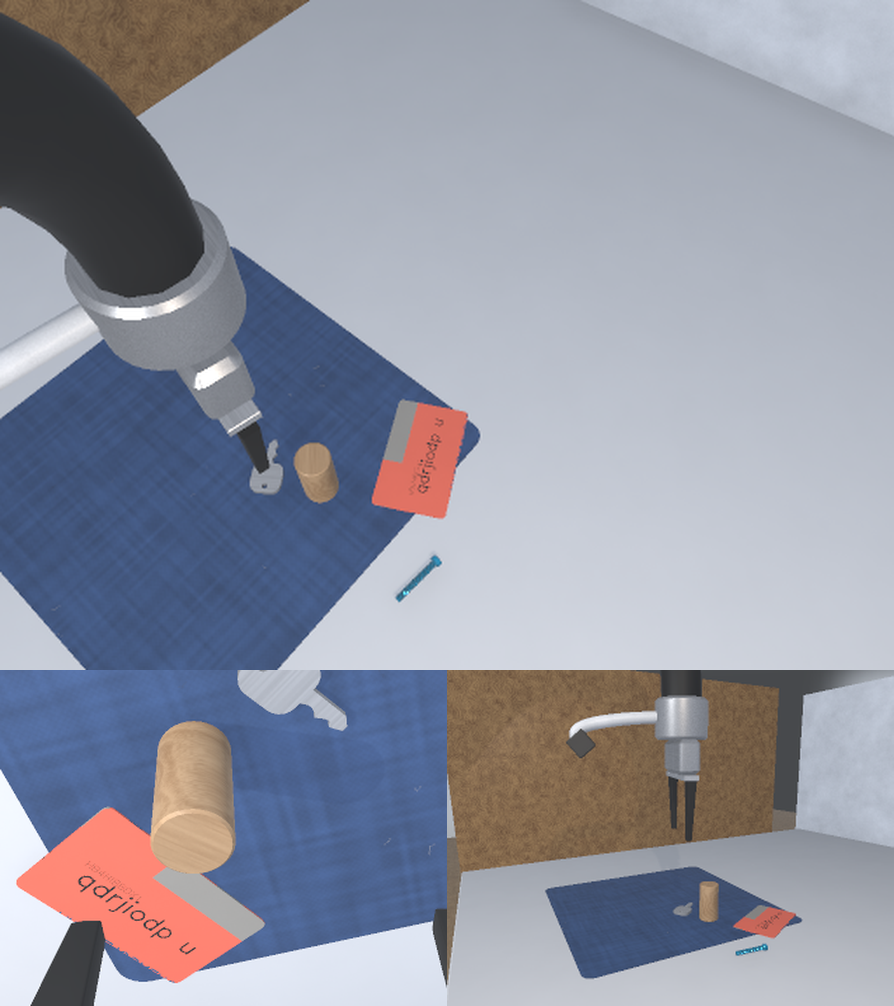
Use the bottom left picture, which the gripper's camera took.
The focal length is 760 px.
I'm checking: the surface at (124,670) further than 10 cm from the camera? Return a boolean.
true
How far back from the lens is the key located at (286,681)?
~23.7 cm
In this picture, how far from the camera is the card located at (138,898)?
~30.1 cm
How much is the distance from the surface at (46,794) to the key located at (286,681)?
~9.4 cm
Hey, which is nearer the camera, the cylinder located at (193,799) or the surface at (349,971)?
the cylinder located at (193,799)
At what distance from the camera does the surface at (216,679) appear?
~24.0 cm
